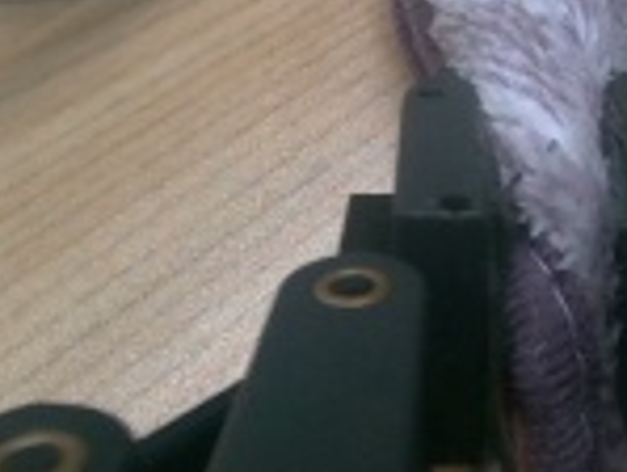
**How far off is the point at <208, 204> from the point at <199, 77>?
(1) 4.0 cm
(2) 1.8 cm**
2

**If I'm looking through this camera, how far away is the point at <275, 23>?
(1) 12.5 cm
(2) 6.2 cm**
1

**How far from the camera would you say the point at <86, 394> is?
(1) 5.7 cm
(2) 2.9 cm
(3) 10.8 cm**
3

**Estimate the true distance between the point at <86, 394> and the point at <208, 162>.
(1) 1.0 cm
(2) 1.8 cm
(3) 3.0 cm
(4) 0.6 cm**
3

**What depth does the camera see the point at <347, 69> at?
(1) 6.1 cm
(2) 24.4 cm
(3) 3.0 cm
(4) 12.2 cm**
4

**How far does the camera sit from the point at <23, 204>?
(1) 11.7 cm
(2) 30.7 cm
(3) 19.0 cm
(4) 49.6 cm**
1

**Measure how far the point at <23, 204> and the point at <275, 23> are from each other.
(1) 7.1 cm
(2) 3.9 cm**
2

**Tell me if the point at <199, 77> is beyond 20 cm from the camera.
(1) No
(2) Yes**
1

